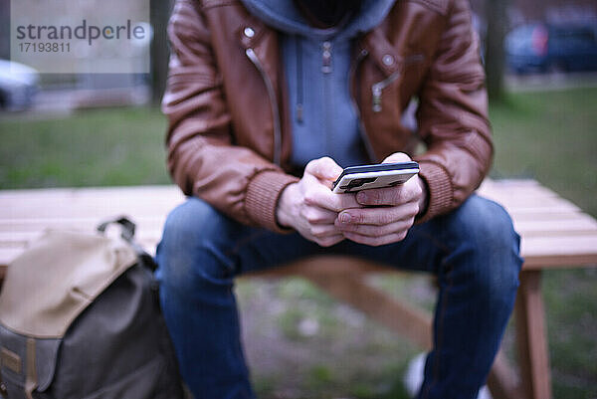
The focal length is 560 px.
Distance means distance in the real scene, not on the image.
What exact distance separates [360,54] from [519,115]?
22.2 feet

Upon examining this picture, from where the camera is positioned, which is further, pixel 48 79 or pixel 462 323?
pixel 48 79

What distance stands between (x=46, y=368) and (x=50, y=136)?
18.2ft

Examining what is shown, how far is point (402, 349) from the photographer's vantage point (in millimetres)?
2502

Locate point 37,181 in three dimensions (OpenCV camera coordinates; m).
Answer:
(-2.08, -0.14, 4.49)

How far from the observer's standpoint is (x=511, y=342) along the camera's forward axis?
2.52 meters

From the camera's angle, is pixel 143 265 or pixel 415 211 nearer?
pixel 415 211

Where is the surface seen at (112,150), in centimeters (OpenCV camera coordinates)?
(-189, -50, 573)

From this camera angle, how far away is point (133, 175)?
4785mm

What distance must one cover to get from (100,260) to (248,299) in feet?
4.95

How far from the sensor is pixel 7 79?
34.0 feet

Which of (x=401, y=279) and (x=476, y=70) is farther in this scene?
(x=401, y=279)

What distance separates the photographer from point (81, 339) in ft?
4.54

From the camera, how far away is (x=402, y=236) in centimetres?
130

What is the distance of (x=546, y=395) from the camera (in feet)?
5.56

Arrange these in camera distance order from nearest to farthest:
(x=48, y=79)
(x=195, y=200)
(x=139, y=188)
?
(x=195, y=200), (x=139, y=188), (x=48, y=79)

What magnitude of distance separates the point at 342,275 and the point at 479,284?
0.63m

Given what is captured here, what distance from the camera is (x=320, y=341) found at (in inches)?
101

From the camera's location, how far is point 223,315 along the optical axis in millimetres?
1428

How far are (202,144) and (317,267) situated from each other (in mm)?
502

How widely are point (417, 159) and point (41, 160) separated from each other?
14.9 feet

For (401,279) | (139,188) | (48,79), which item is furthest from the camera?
(48,79)

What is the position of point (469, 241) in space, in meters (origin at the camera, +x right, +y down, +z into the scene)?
(0.42, 0.10, 1.38)
